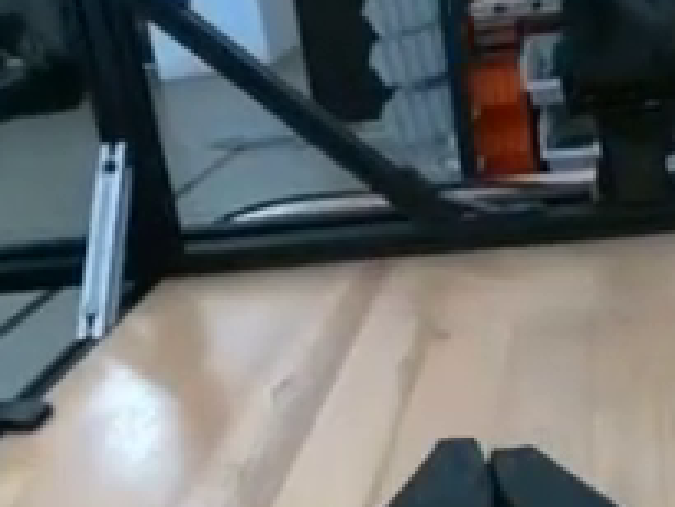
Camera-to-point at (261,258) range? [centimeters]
81.0 cm
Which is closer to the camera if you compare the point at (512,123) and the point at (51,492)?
the point at (51,492)
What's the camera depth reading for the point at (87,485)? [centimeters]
52.5 cm
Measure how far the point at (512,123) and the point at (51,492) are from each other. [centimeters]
229.1 cm
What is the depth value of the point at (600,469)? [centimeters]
45.7 cm
